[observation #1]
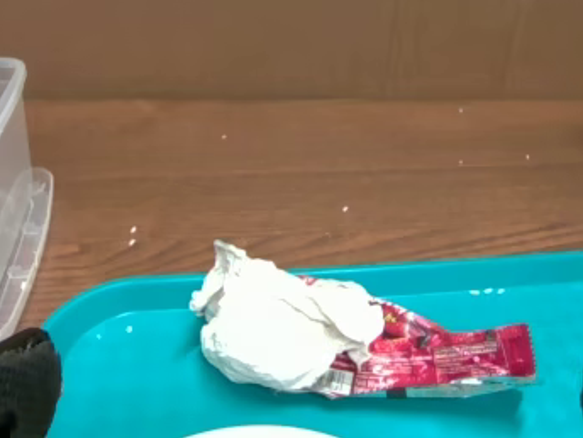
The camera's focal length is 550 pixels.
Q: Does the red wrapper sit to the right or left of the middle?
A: right
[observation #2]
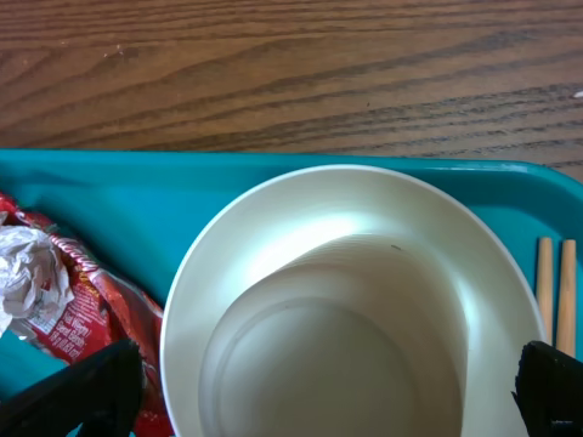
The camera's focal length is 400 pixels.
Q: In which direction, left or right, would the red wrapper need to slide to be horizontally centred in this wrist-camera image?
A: right
